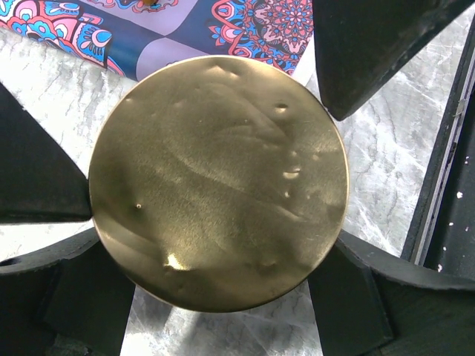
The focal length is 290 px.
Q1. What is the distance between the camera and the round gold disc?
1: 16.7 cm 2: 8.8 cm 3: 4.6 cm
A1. 2: 8.8 cm

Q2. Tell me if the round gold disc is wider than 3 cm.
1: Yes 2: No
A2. 1: Yes

